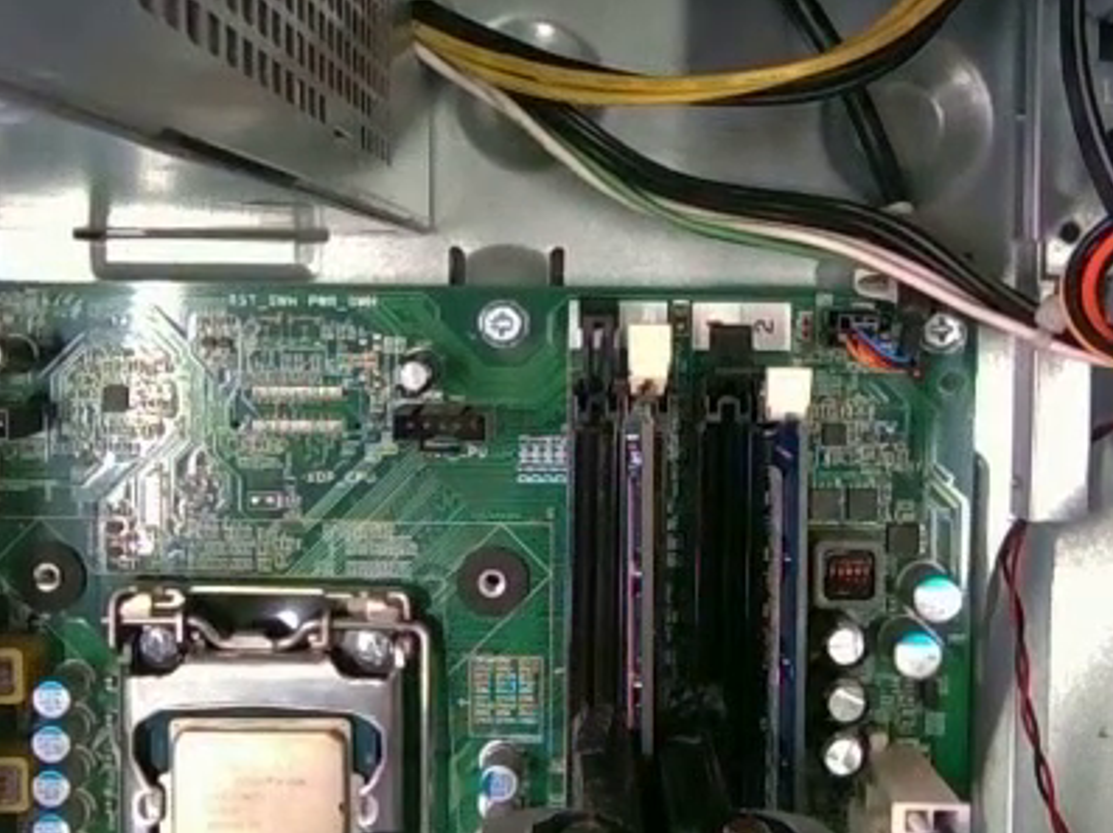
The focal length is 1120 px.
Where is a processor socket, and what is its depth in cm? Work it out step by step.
Pixel: (262, 789)
Edge pixels: (169, 813), (351, 813)
Span in the image = 351 − 169 = 182 px
Actual span ≈ 3.0 cm
Distance from the camera = focal length × actual span / span in the image = 1120 × 3.0 / 182 = 18.5 cm
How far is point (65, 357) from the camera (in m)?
0.186
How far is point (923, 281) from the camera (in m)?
0.175
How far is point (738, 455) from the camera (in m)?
0.169
